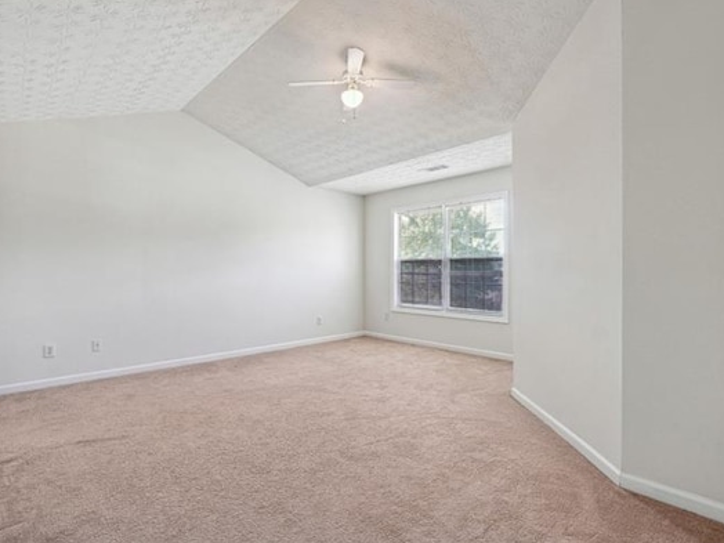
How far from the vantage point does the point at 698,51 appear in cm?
206

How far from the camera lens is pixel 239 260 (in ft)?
18.5

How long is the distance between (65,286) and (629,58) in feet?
16.3

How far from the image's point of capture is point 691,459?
2122mm

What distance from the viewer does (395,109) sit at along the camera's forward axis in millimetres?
4146

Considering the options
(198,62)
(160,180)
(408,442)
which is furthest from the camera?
(160,180)

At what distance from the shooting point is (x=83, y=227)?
14.2ft

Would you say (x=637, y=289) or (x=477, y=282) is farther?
(x=477, y=282)

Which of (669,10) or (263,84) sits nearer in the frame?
(669,10)

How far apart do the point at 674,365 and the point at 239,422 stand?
277 centimetres

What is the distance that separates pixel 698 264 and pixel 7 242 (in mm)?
5247

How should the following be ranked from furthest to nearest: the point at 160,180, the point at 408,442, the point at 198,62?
1. the point at 160,180
2. the point at 198,62
3. the point at 408,442

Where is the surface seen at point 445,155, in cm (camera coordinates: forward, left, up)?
(485, -94, 131)

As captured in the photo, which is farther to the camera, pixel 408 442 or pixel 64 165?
pixel 64 165

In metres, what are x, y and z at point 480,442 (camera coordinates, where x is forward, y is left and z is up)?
(2.89, -0.78, -1.13)

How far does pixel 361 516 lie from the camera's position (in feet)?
6.66

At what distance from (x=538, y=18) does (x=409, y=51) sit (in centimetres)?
94

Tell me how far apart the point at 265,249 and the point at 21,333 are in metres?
2.88

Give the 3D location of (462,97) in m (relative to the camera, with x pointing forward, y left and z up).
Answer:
(3.72, -0.86, 1.51)

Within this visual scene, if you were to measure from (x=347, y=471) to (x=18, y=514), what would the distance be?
1.62 meters

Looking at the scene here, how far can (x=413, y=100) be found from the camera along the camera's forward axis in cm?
394

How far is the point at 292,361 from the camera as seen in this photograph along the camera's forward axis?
17.5 ft

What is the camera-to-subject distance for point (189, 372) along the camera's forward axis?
4.73 meters
